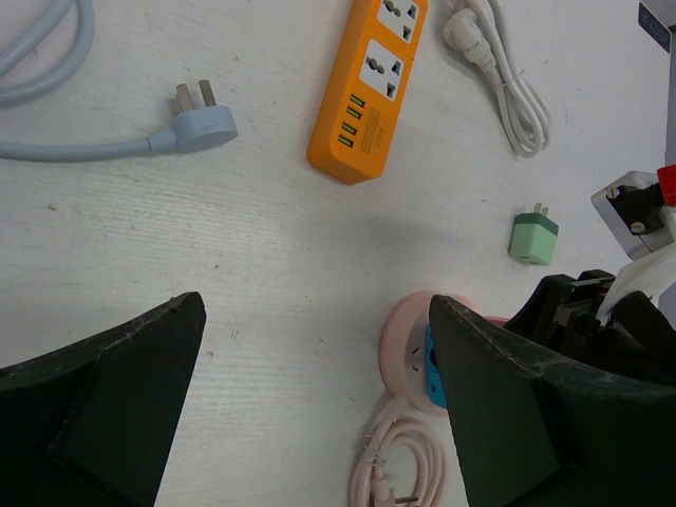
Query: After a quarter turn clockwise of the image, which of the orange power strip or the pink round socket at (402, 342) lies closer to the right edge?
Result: the orange power strip
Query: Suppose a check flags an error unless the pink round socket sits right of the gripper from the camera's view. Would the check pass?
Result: yes
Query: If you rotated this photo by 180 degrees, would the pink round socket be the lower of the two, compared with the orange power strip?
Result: no
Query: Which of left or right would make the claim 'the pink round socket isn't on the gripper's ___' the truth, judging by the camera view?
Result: left
